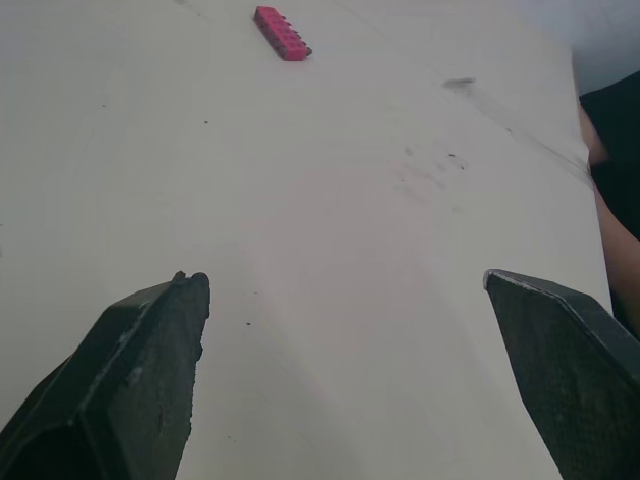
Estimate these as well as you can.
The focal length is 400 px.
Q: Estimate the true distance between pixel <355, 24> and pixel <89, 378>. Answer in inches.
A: 12.6 inches.
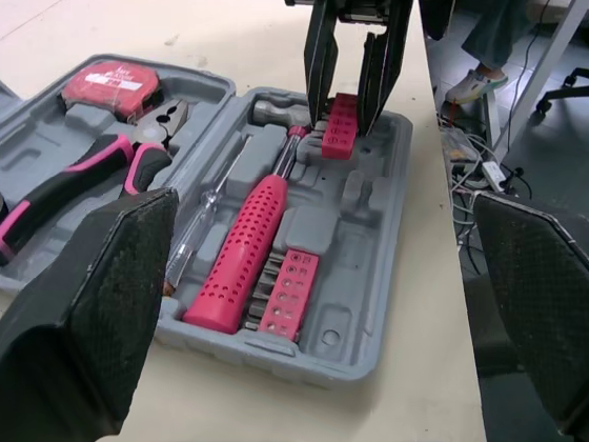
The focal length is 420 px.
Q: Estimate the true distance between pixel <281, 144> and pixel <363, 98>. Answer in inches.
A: 2.4 inches.
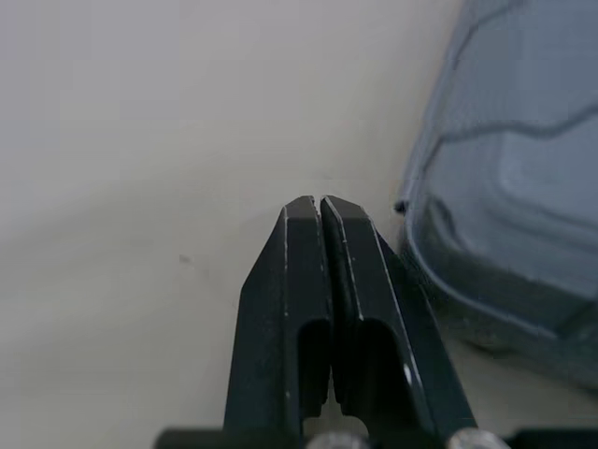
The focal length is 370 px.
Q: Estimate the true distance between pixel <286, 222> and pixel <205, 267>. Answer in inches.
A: 1.5 inches.
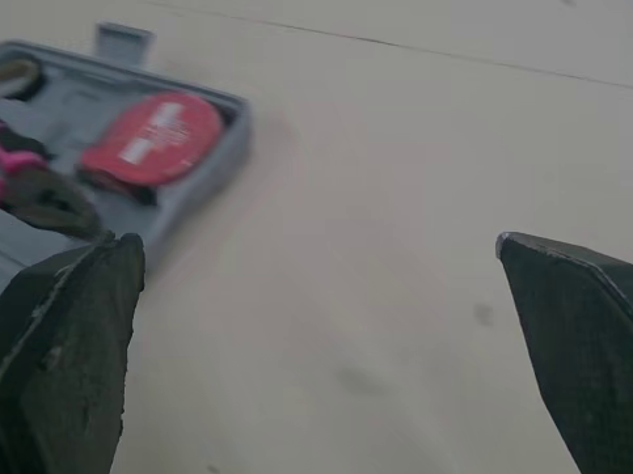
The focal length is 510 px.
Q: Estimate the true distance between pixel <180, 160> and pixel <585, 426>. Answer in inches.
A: 7.2 inches.
